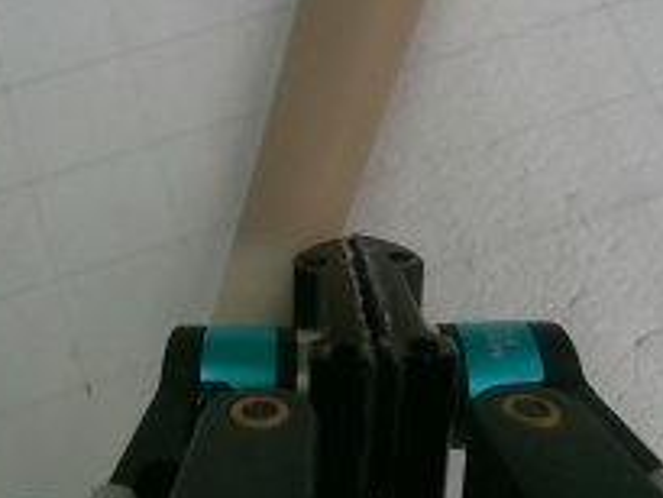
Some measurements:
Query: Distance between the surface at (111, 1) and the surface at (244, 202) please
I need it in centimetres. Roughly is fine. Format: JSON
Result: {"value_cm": 5}
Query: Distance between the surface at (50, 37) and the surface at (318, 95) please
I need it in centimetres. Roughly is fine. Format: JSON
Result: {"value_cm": 6}
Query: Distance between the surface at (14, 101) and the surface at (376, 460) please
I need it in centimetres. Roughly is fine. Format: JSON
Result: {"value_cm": 10}
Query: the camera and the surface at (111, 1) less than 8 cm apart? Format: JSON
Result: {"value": false}
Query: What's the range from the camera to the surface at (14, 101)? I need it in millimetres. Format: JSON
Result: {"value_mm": 130}
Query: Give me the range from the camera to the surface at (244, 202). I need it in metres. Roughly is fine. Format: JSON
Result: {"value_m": 0.12}
